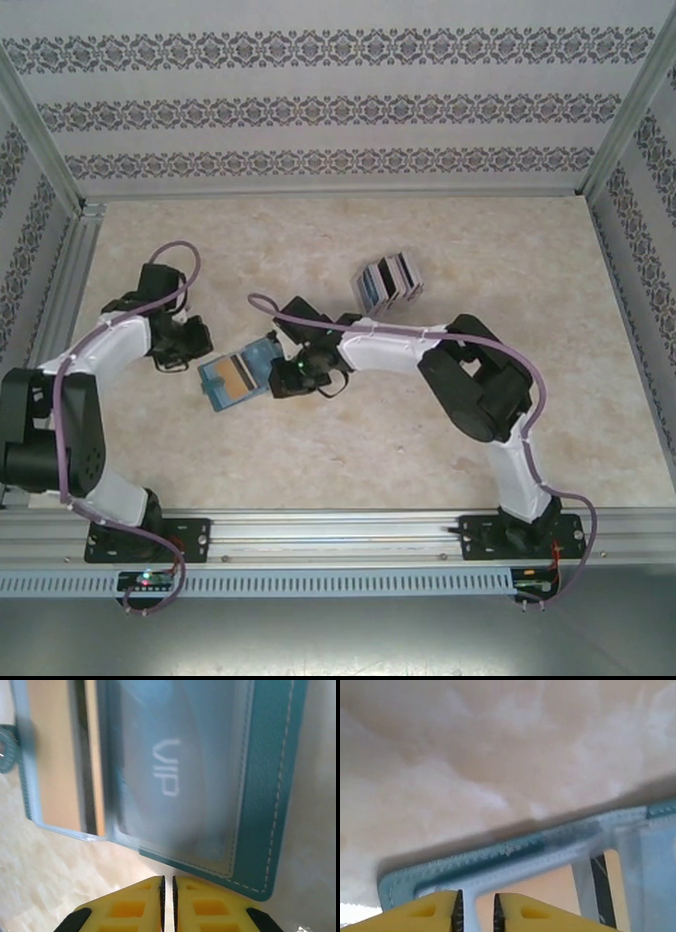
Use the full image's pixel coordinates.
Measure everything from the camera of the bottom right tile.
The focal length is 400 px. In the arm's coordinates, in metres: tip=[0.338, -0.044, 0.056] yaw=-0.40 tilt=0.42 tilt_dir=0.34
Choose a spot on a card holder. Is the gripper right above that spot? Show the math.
Card holder: pixel (416, 882)
Spot straight below the gripper: (437, 844)
Error right in the picture ≈ -0.008 m
Error up in the picture ≈ -0.012 m
Picture right, in the arm's axes = (cos(yaw), sin(yaw)) = (cos(-0.40), sin(-0.40)) = (0.921, -0.389)
Picture up, in the arm's axes = (-sin(yaw), cos(yaw)) = (0.389, 0.921)
Move = error right * picture right + error up * picture up = -0.008 * (0.921, -0.389) + (-0.012) * (0.389, 0.921) = (-0.012, -0.008) m
New position = tip + move = (0.338, -0.044) + (-0.012, -0.008) = (0.326, -0.052) m
Distance to move = sqrt((-0.012)^2 + (-0.008)^2) = 0.014 m
Lined up (within 0.02 m)? 0.014 < 0.02, so yes
